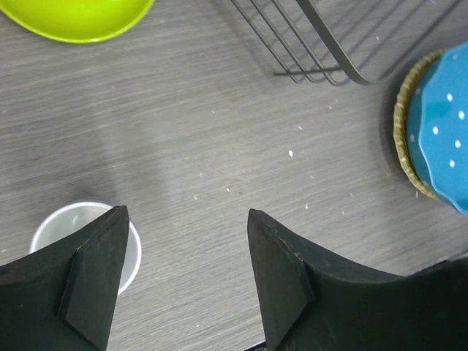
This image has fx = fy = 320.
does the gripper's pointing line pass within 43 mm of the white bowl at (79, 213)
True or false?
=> false
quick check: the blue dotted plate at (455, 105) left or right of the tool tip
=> right
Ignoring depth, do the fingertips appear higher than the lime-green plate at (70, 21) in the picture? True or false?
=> false
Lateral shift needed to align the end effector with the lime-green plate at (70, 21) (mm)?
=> 100 mm to the left
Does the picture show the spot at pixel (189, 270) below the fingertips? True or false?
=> true
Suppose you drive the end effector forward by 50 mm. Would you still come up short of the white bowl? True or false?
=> false
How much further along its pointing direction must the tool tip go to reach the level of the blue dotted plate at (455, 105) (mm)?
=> 205 mm
